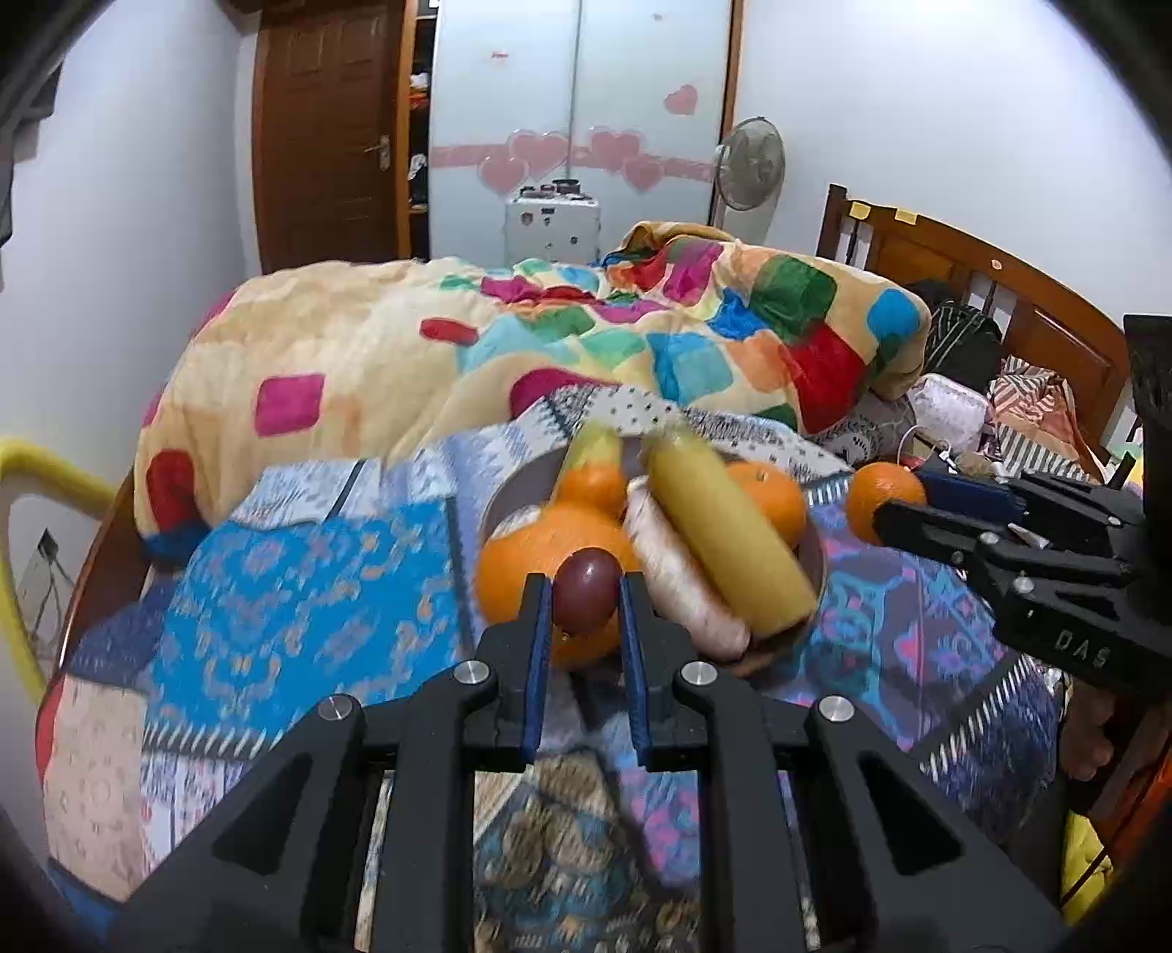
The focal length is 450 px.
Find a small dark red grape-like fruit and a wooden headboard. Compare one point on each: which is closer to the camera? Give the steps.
Small dark red grape-like fruit: at (587, 577), depth ≈ 11.8 cm
Wooden headboard: at (917, 240), depth ≈ 99.6 cm
Depths: 11.8 < 99.6
Closer to the camera: small dark red grape-like fruit
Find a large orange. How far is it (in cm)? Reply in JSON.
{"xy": [877, 484], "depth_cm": 14.8}
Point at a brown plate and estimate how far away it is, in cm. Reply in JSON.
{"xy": [531, 487], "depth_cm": 27.7}
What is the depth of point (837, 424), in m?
0.61
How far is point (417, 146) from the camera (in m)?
1.44
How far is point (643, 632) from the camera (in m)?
0.09
